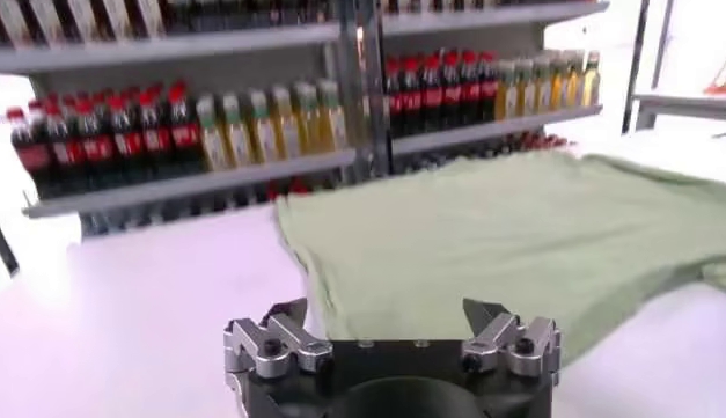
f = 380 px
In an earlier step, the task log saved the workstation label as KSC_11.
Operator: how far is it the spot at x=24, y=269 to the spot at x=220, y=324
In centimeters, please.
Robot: 34 cm
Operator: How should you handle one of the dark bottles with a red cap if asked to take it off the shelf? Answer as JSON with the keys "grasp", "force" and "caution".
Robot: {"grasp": "around the body, keeping it upright", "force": "firm enough not to slip, without crushing it", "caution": "avoid knocking the neighbouring bottles"}
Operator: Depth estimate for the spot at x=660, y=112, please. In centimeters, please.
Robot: 123 cm
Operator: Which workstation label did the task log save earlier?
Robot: KSC_11
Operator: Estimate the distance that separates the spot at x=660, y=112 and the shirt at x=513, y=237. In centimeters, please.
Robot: 115 cm
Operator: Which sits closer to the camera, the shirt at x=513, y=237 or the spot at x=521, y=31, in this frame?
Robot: the shirt at x=513, y=237
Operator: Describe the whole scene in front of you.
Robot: A pale green garment is spread on a white surface in front of my open gripper. Behind it, shelves hold rows of bottles, some dark with red caps and labels and others filled with yellow liquid.
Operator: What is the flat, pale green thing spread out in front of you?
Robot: It is a piece of soft fabric that looks like a shirt.
